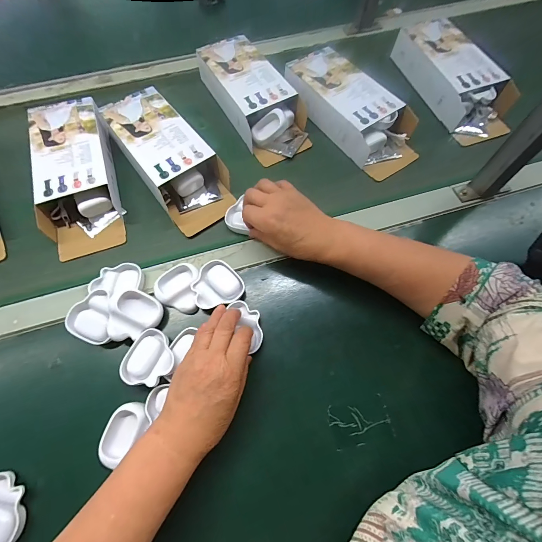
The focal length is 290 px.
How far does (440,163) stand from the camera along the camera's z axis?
0.435 meters

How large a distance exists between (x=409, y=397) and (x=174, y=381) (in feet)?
0.867

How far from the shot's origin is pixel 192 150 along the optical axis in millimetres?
418

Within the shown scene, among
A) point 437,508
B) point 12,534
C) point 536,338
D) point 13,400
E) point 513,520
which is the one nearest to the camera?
point 513,520

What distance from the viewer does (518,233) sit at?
1.333 feet

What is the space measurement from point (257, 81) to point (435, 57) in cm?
29.2

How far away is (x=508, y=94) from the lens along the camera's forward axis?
0.455 metres

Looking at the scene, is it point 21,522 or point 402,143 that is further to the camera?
point 402,143

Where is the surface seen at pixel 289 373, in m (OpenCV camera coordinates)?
(0.023, 0.123, 0.352)

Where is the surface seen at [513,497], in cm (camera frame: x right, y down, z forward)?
(14.5, 13.5, 17.5)

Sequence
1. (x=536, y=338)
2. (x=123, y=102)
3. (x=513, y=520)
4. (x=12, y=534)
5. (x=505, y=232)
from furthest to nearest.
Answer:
(x=123, y=102) → (x=505, y=232) → (x=12, y=534) → (x=536, y=338) → (x=513, y=520)

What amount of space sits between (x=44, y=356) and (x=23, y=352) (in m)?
0.028

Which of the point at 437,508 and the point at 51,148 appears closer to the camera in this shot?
the point at 437,508

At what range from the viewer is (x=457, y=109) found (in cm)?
45.2

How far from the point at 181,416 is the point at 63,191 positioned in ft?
1.097

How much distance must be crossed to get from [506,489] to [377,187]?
381 mm

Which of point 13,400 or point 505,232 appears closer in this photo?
point 13,400

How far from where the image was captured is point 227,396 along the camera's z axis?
28.3 cm

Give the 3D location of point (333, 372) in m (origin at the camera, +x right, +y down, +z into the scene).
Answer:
(0.075, 0.121, 0.351)

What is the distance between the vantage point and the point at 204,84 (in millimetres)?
534

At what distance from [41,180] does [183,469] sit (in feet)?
1.331

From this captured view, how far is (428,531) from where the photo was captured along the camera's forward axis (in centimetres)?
21.0

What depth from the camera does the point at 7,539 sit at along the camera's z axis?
280 mm
